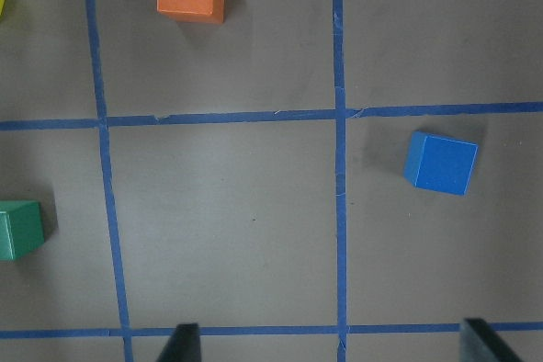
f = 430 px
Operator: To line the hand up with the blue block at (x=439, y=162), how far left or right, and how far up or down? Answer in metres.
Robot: 0.118 meters to the right, 0.045 meters up
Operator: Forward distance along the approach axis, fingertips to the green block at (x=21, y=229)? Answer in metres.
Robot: about 0.269 meters
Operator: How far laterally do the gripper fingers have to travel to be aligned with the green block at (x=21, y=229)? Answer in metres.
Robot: 0.291 meters to the left
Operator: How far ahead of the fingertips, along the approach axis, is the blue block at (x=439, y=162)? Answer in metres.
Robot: about 0.236 meters
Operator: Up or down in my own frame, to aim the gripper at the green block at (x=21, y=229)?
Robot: down
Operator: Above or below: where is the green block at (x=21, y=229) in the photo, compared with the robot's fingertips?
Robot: above
